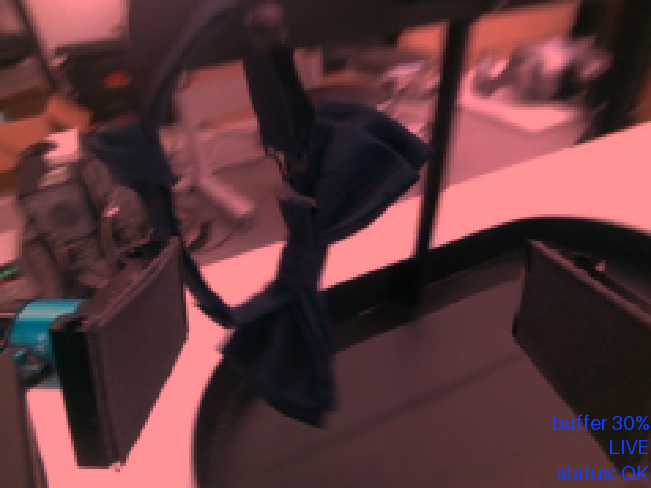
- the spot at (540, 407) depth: 22 cm
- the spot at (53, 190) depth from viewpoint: 119 cm
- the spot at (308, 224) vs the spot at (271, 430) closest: The spot at (308, 224)
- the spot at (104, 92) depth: 236 cm
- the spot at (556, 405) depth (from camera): 22 cm
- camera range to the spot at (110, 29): 248 cm
